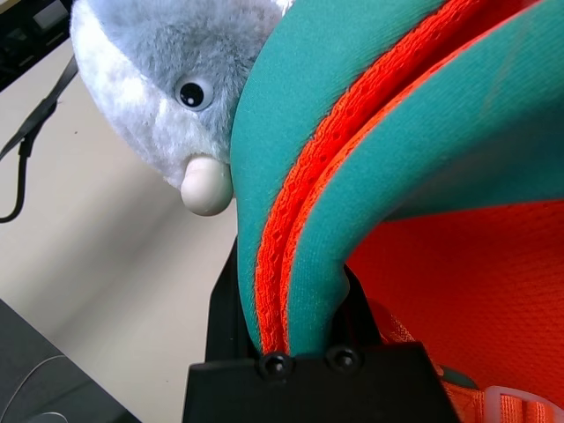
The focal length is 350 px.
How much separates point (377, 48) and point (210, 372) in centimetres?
6.4

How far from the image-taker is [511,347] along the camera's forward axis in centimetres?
13.8

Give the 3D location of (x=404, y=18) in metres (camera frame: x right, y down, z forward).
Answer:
(0.020, -0.030, 0.053)

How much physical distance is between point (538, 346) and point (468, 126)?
0.415 feet

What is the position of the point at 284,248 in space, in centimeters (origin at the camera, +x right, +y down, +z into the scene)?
(0.1, 0.7, 6.7)

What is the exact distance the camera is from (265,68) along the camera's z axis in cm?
6.9

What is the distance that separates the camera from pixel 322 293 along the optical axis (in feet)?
0.222

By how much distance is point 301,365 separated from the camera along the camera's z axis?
65 millimetres

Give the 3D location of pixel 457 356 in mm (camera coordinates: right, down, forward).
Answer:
(79, 63, 150)

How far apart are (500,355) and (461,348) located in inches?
0.56

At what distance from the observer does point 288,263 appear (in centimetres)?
6.6

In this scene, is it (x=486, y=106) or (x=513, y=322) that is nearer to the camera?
(x=486, y=106)

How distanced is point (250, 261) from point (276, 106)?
0.100 ft

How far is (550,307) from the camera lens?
127mm

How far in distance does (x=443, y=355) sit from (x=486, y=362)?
0.016 meters

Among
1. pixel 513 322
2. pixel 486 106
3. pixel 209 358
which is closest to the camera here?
pixel 486 106

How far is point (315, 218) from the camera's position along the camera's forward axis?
0.202 ft

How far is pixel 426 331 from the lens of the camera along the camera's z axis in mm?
161

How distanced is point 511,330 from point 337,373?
4.37 inches

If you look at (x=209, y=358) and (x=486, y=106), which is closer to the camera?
(x=486, y=106)

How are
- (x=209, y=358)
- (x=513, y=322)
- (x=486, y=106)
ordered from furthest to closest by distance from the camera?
(x=513, y=322) > (x=209, y=358) > (x=486, y=106)

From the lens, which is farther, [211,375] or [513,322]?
[513,322]

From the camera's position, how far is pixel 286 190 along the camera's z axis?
6.4cm
